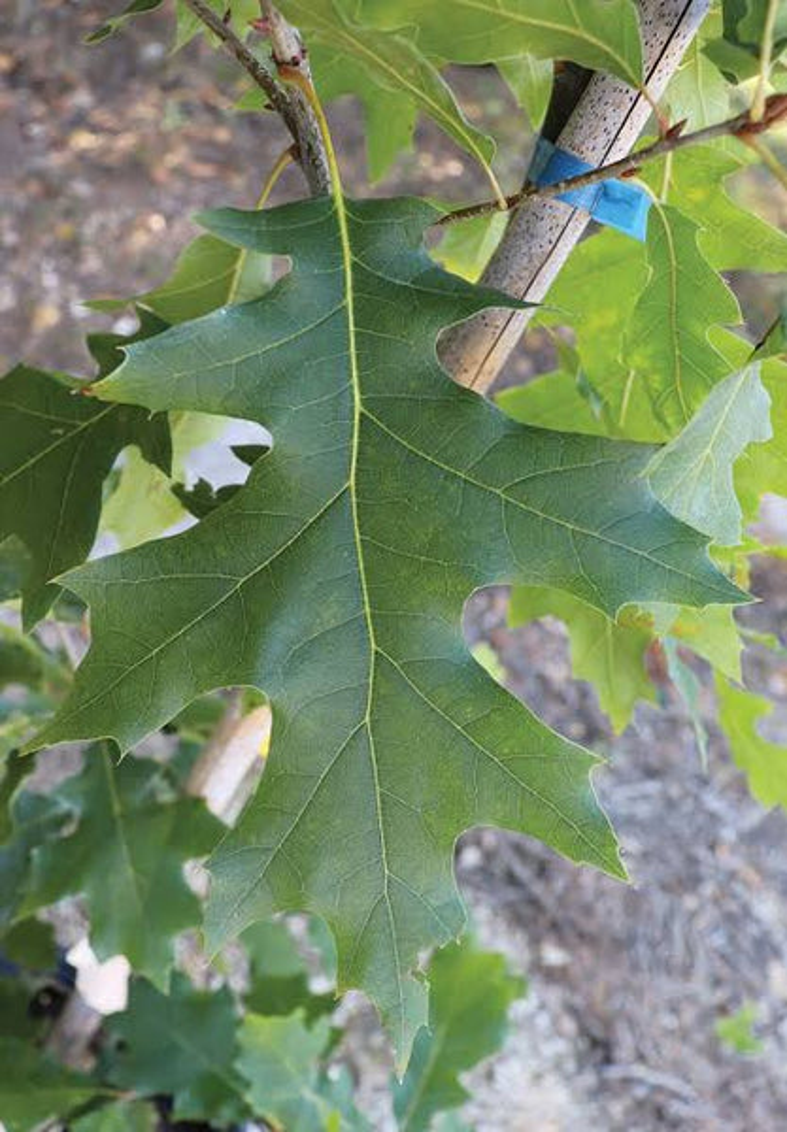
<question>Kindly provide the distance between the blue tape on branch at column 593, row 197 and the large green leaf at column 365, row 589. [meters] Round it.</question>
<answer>0.10 meters.</answer>
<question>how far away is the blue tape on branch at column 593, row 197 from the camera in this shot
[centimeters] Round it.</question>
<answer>41 centimeters.</answer>
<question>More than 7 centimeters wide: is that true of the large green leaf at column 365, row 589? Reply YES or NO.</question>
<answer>YES.</answer>
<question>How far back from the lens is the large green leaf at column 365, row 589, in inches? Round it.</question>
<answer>15 inches.</answer>
